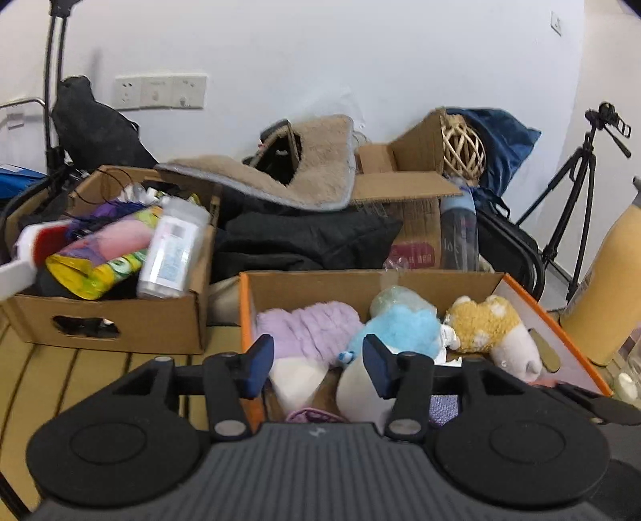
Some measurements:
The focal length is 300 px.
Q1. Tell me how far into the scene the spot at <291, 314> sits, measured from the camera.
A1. Roughly 250mm

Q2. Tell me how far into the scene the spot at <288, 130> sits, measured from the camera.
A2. Roughly 495mm

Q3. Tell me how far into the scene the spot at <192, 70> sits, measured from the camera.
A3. Roughly 571mm

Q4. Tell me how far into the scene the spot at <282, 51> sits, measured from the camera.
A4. Roughly 594mm

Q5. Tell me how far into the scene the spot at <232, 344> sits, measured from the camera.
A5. Roughly 267mm

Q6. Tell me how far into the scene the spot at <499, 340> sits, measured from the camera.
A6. Roughly 280mm

